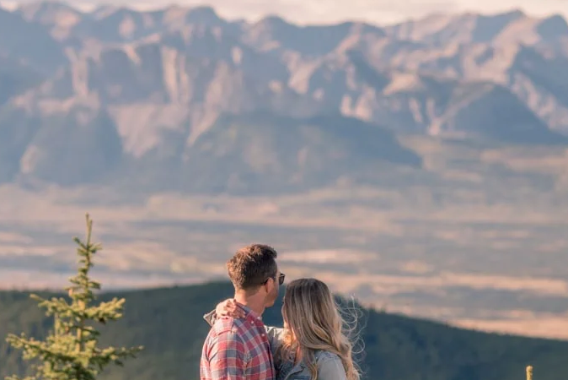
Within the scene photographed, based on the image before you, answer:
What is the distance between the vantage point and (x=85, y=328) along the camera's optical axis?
16.8 m

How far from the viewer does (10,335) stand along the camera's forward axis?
17653 mm

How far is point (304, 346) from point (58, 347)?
140 inches

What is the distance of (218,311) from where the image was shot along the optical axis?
15.1 m

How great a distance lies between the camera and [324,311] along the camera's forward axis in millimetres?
14626

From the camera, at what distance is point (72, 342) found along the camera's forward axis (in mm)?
16727

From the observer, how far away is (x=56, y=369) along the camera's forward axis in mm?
16887

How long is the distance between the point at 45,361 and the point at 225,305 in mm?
3362

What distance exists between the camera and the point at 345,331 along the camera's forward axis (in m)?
15.1

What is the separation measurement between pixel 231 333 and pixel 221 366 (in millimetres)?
366

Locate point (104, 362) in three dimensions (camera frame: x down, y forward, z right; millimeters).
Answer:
(2049, 16790, -2129)

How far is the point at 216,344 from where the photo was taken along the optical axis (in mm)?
14782

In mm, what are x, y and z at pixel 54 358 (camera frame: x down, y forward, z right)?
(2001, 16808, -2733)

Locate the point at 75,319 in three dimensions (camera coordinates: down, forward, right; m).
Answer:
(1.54, 16.82, -2.48)

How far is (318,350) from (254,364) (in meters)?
0.73

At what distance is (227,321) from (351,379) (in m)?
1.45

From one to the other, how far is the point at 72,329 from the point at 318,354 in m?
3.71

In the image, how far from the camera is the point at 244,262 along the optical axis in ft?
48.1
